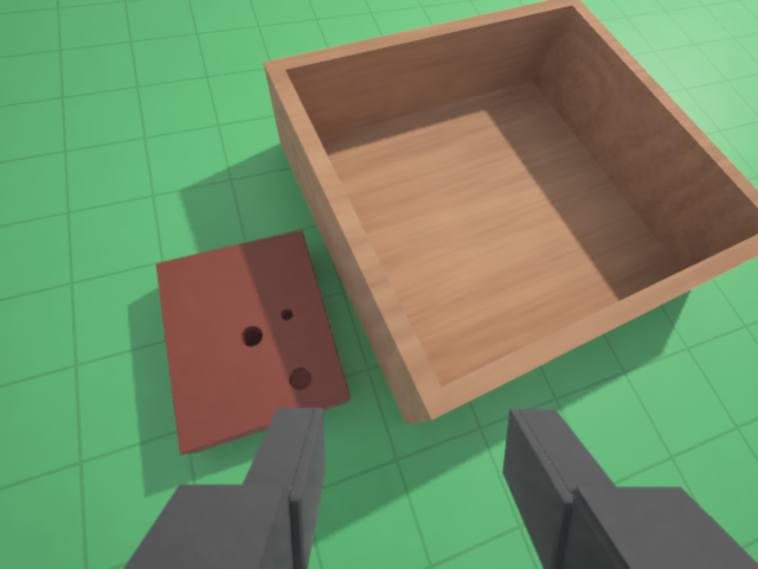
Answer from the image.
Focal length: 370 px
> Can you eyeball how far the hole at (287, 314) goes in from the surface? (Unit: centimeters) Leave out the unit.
0.9
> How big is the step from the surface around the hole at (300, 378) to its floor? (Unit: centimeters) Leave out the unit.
0.4
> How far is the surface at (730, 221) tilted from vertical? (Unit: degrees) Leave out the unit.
0
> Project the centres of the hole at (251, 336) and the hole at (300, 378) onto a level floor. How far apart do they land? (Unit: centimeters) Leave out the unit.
2.7
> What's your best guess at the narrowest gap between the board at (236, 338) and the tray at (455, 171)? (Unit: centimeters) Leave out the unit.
1.0
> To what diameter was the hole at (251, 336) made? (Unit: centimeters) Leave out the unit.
0.9
